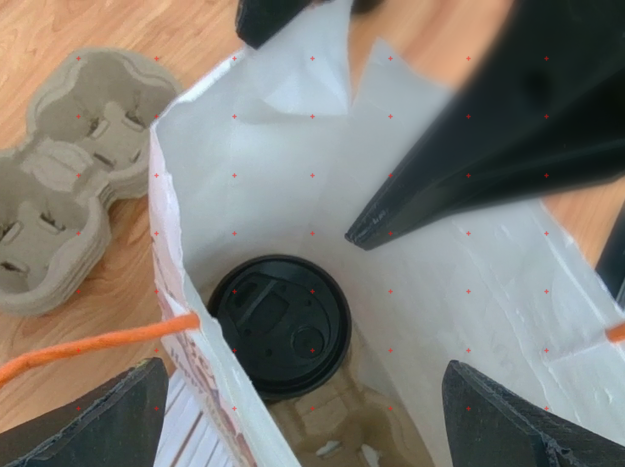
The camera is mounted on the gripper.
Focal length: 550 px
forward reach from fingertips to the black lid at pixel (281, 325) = 11.9 cm
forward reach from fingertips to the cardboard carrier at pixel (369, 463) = 9.2 cm
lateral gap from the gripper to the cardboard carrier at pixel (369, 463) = Right: 4.6 cm
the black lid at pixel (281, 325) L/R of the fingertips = Left
